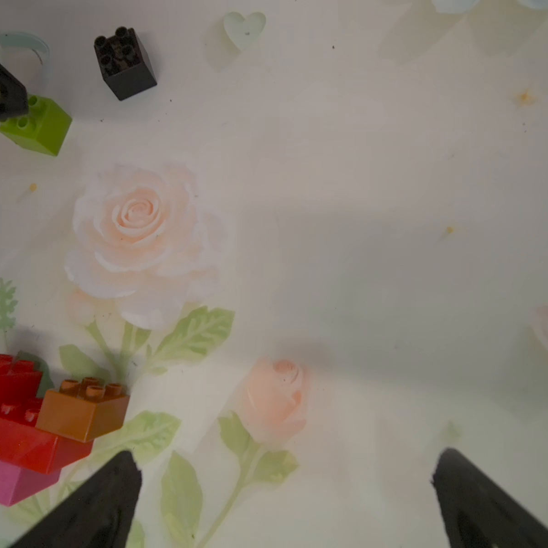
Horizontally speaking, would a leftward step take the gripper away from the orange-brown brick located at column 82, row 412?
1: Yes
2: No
2

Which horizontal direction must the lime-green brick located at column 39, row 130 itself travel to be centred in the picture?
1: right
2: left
1

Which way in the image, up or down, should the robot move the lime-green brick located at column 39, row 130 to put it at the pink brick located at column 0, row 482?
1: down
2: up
1

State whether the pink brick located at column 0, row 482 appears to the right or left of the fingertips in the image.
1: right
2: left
2

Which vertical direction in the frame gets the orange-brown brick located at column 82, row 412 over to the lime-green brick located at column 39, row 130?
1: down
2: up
2

